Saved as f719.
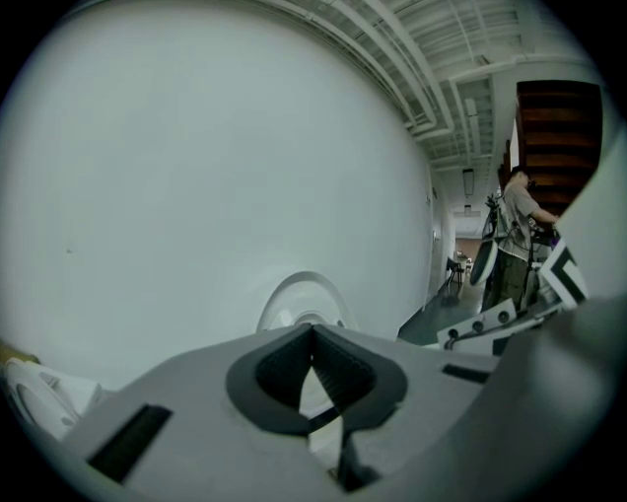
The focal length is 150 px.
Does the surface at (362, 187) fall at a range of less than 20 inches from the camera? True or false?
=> False
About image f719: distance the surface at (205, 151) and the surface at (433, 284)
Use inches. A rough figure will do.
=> 119
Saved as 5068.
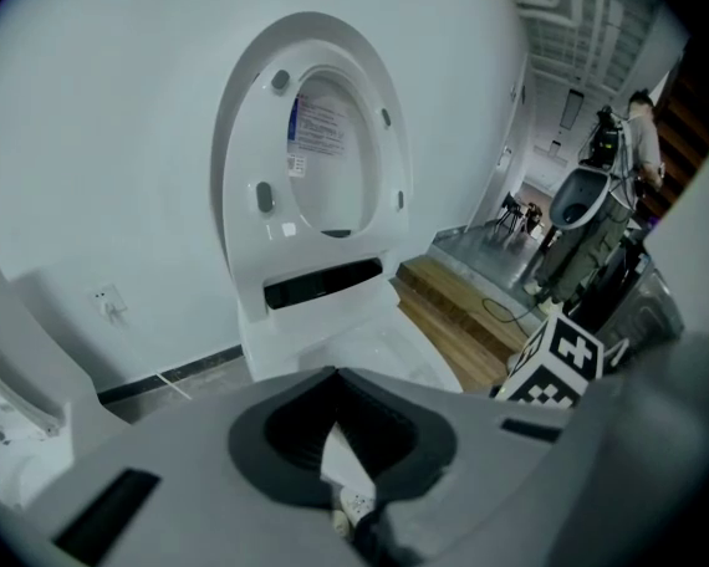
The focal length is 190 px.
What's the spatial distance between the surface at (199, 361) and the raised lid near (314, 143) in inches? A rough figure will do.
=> 30
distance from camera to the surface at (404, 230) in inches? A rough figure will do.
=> 17
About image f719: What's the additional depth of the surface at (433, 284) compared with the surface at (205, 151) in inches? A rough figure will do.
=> 69
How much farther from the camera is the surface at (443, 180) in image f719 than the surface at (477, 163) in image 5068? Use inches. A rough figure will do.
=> 57
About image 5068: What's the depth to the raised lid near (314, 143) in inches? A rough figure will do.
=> 11
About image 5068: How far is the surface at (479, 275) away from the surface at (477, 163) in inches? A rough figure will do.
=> 33
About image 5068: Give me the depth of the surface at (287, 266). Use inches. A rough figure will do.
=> 11
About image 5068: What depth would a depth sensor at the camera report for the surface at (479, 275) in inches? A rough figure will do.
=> 46
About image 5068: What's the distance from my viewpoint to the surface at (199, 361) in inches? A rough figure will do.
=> 20
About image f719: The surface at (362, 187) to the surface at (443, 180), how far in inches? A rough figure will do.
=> 138
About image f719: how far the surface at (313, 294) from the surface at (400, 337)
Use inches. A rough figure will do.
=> 51
